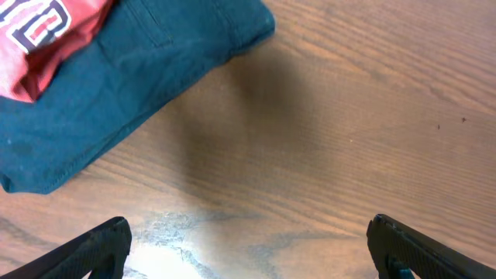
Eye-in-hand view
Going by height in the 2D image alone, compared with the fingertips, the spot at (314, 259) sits lower.
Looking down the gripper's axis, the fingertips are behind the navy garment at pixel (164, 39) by 0.153m.
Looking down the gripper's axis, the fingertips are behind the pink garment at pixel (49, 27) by 0.104m.
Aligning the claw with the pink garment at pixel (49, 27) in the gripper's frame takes 0.128m to the left and 0.067m up.
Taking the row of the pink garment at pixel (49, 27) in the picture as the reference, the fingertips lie below it.
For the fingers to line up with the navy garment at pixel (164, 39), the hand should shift 0.070m to the left.
